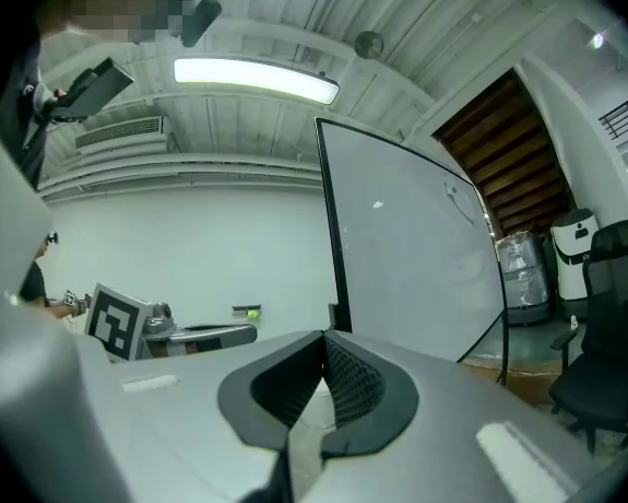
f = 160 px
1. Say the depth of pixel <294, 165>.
170.9 cm
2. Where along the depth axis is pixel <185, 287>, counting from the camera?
150.7 cm
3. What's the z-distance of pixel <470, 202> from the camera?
70.3 cm
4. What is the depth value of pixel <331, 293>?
196.2 cm
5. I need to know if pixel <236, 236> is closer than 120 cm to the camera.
No
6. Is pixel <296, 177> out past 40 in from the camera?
Yes
